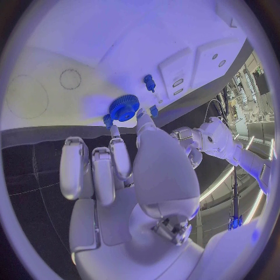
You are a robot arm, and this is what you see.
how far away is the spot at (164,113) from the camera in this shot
Maybe 12.9 inches.
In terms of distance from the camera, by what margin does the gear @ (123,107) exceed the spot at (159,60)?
It's 2.0 inches deeper.
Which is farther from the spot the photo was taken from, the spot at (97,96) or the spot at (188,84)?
It's the spot at (188,84).
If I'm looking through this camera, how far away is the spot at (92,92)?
Close to 3.5 inches.
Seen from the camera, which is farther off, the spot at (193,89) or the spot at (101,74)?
The spot at (193,89), I'd say.
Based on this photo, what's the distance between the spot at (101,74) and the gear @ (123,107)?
About 2.5 inches apart.
